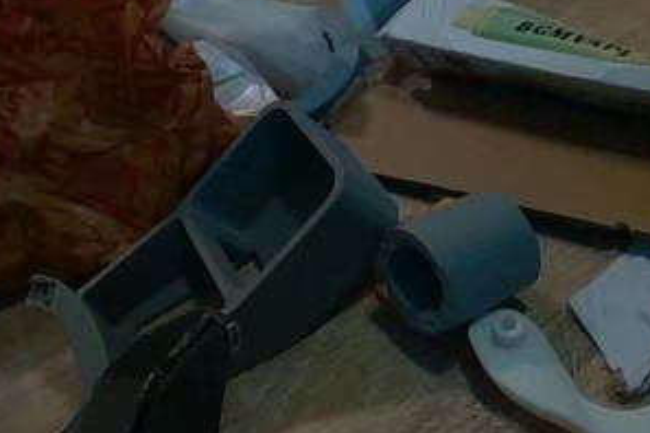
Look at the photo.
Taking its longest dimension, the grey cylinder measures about 4 cm.
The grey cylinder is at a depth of 21 cm.
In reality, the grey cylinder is 3 cm wide.
